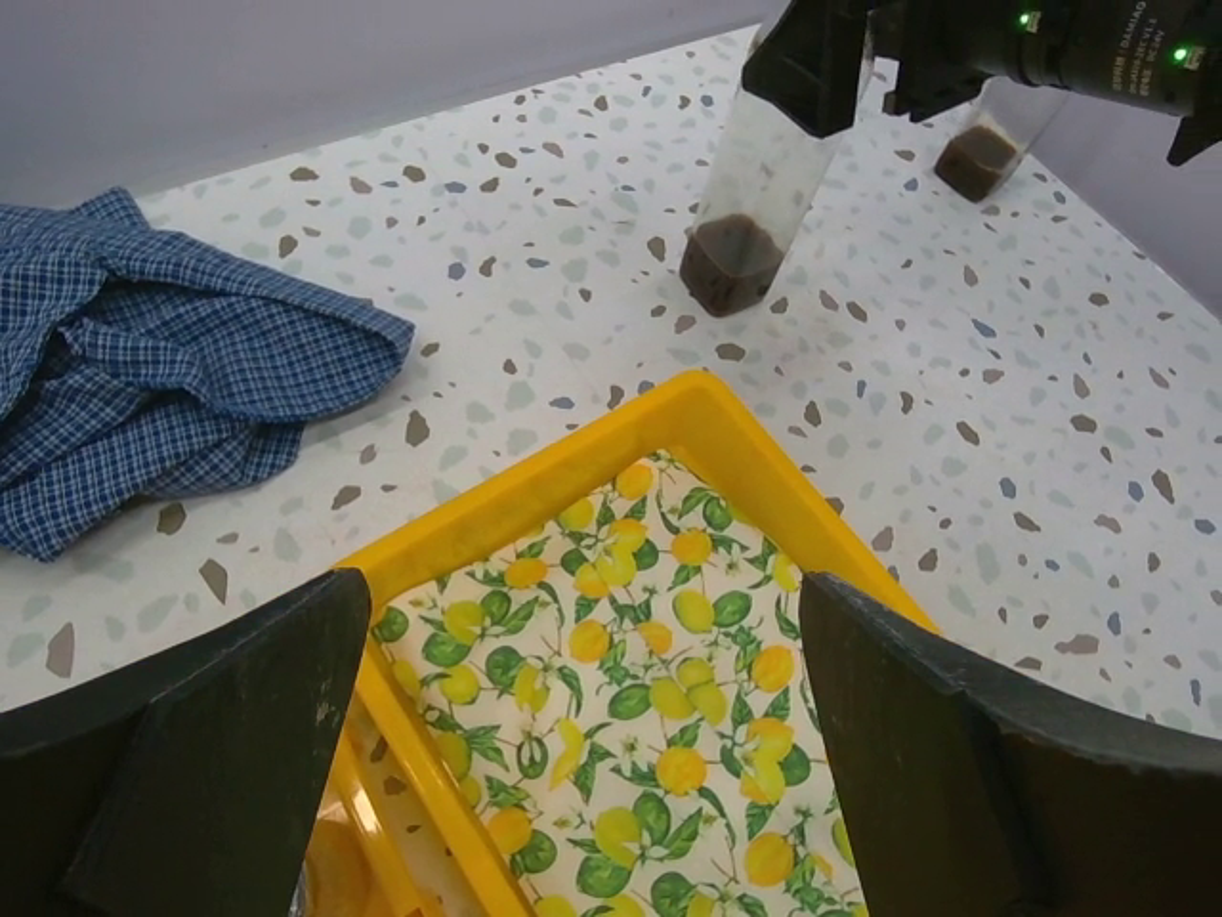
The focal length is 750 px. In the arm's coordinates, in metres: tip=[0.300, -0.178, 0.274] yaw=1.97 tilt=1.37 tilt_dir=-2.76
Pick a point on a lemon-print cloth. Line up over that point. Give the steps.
Lemon-print cloth: pixel (604, 677)
Going straight down, the gripper lands at: (536, 766)
Error right in the picture ≈ 0.031 m
Error up in the picture ≈ 0.043 m
Picture right, in the arm's axes = (cos(yaw), sin(yaw)) = (cos(1.97), sin(1.97)) = (-0.389, 0.921)
Picture up, in the arm's axes = (-sin(yaw), cos(yaw)) = (-0.921, -0.389)
Move = error right × picture right + error up × picture up = 0.031 × (-0.389, 0.921) + 0.043 × (-0.921, -0.389) = (-0.052, 0.012) m
Goal = tip + move = (0.300, -0.178) + (-0.052, 0.012) = (0.248, -0.166) m
Length of the move = √((-0.052)² + 0.012²) = 0.053 m
Already lined up (within 0.02 m)? 0.053 ≥ 0.02, so no
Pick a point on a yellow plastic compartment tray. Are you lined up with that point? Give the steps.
Yellow plastic compartment tray: pixel (694, 419)
Going straight down, the gripper lands at: (536, 766)
Error right in the picture ≈ 0.079 m
Error up in the picture ≈ 0.188 m
Picture right, in the arm's axes = (cos(yaw), sin(yaw)) = (cos(1.97), sin(1.97)) = (-0.389, 0.921)
Picture up, in the arm's axes = (-sin(yaw), cos(yaw)) = (-0.921, -0.389)
Move = error right × picture right + error up × picture up = 0.079 × (-0.389, 0.921) + 0.188 × (-0.921, -0.389) = (-0.204, 0.000) m
Goal = tip + move = (0.300, -0.178) + (-0.204, 0.000) = (0.096, -0.178) m
Length of the move = √((-0.204)² + 0.000²) = 0.204 m
Lined up (within 0.02 m)? 0.204 ≥ 0.02, so no
